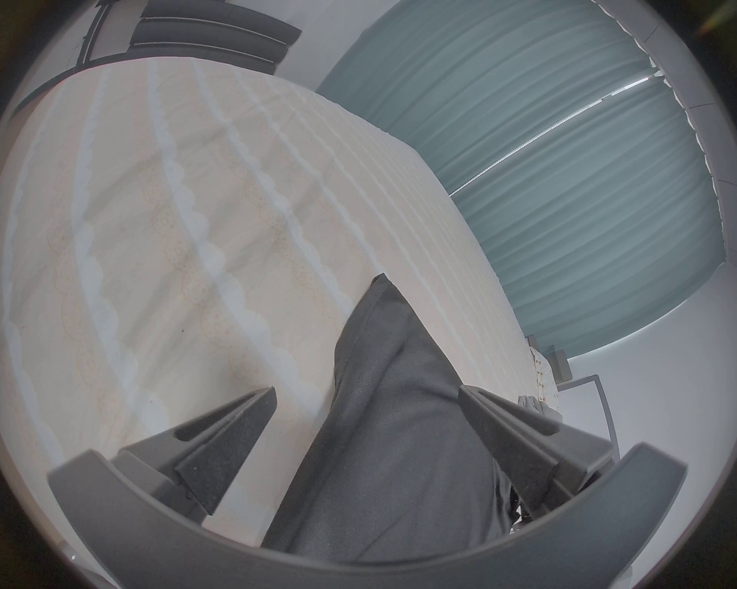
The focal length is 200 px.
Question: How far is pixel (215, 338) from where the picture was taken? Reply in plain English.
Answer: 0.092m or so.

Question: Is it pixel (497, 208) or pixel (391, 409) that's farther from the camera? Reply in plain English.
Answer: Pixel (497, 208) is further.

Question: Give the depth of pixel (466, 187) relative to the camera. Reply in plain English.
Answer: It's 1.184m away.

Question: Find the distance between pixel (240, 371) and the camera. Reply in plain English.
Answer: Roughly 0.095m from the viewpoint.

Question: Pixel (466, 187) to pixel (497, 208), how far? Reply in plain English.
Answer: Just about 0.255m.

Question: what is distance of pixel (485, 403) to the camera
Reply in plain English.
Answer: Somewhere near 0.070m.

